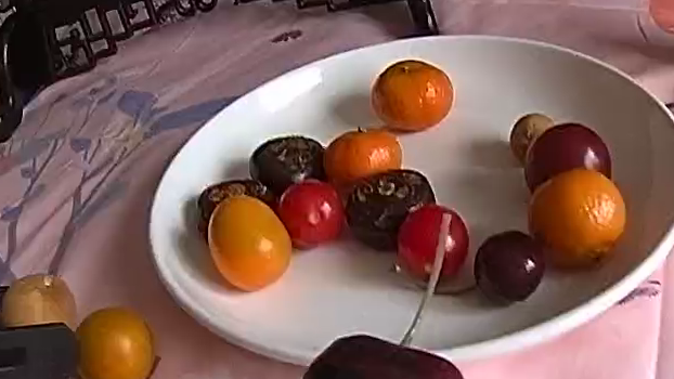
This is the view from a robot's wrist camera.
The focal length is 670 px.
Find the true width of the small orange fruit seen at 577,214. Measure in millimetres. Roughly 36 millimetres.
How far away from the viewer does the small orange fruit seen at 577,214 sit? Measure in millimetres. Around 251 millimetres.
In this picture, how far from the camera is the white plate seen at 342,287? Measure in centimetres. It's roughly 28.6 centimetres from the lens.
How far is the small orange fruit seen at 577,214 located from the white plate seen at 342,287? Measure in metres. Best guess: 0.103 metres.
